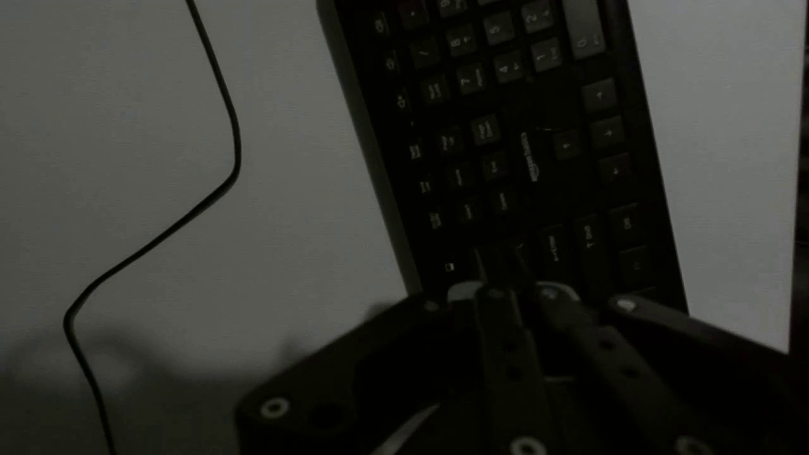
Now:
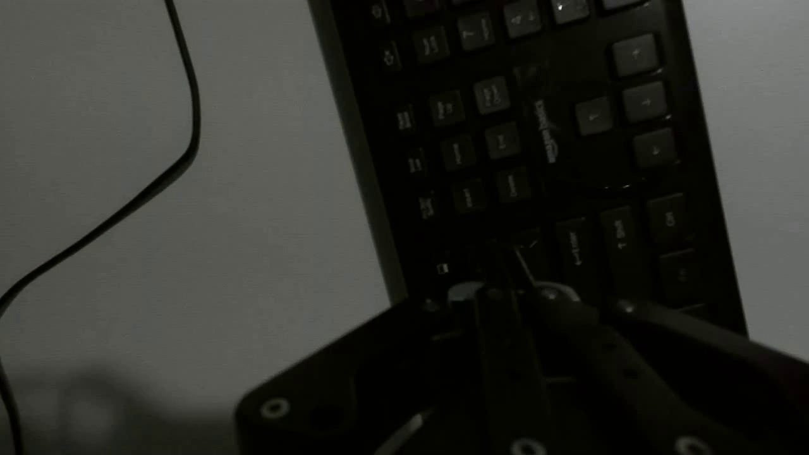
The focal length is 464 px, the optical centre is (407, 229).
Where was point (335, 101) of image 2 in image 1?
[356, 132]
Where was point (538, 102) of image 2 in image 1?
[523, 134]
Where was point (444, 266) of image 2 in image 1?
[450, 265]
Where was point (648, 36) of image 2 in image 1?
[610, 81]
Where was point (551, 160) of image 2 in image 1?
[534, 180]
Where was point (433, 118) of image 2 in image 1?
[439, 149]
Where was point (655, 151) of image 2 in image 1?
[615, 171]
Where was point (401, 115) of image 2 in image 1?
[412, 147]
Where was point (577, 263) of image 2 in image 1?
[556, 259]
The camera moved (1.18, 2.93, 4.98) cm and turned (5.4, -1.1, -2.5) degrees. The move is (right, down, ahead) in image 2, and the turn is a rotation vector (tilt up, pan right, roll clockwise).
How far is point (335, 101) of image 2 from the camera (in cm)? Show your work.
In image 1: (356, 132)
Lens distortion: small
Without the rotation = (356, 132) rotated by (-5.4, 1.1, 2.5) degrees = (369, 175)
Parallax in y = 175 - 101 = 74 px
Pixels from centre = 175 - 229 = -54 px
Depth = (focal length * move down - pixels from centre * move ahead) / parallax = (464 * 2.93 - (-54) * 4.98) / 74 = (1359.52 - (-268.92)) / 74 = 1628.44 / 74 = 22.0 cm
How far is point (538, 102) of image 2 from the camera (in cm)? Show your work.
In image 1: (523, 134)
Lens distortion: small
Without the rotation = (523, 134) rotated by (-5.4, 1.1, 2.5) degrees = (534, 184)
Parallax in y = 184 - 102 = 82 px
Pixels from centre = 184 - 229 = -45 px
Depth = (focal length * move down - pixels from centre * move ahead) / parallax = (464 * 2.93 - (-45) * 4.98) / 82 = (1359.52 - (-224.1)) / 82 = 1583.62 / 82 = 19.3 cm
